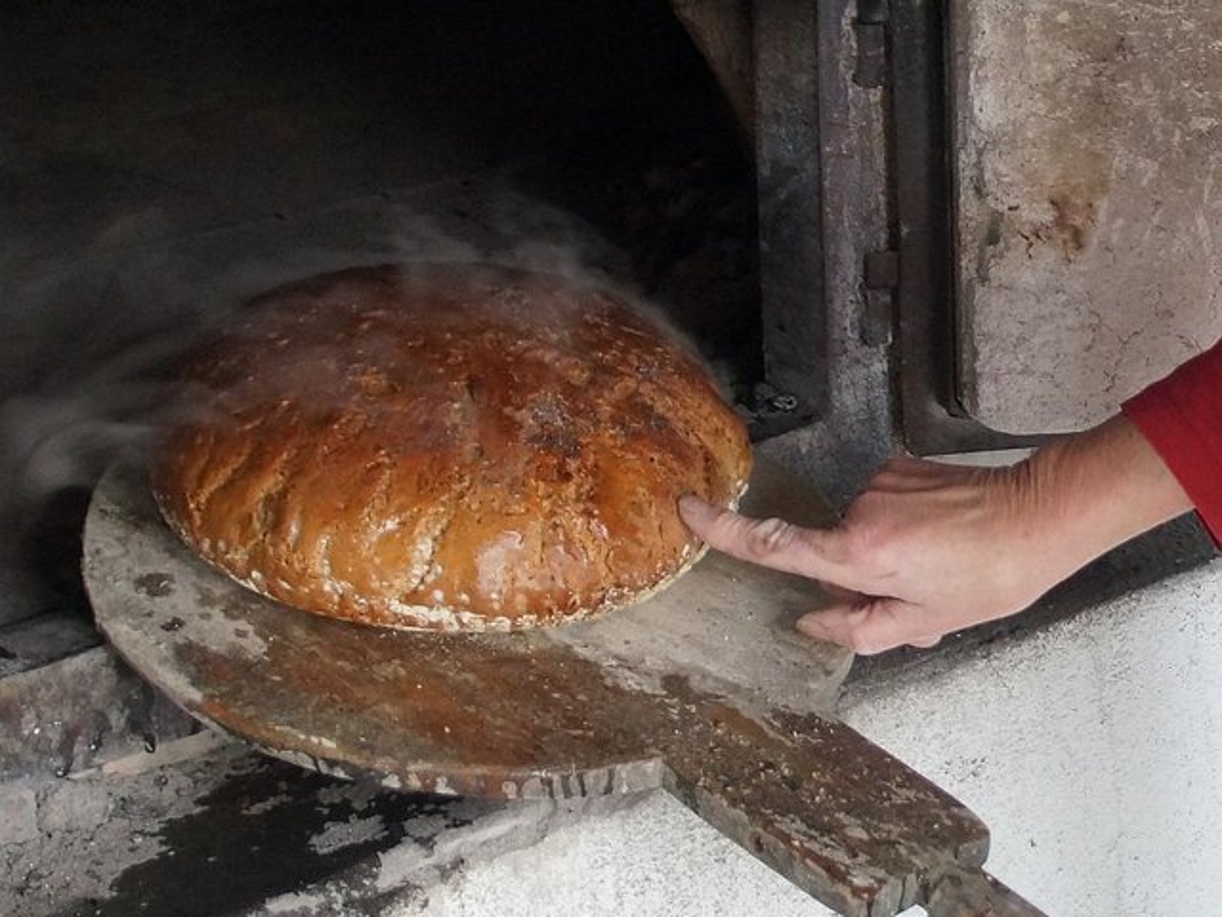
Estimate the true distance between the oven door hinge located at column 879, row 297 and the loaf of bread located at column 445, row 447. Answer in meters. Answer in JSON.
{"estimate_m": 0.41}
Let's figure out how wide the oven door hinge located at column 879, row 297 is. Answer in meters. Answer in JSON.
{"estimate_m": 0.02}
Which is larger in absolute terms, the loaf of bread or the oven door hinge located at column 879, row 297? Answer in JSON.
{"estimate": "loaf of bread"}
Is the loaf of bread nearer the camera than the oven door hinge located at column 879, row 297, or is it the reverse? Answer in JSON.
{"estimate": "loaf of bread"}
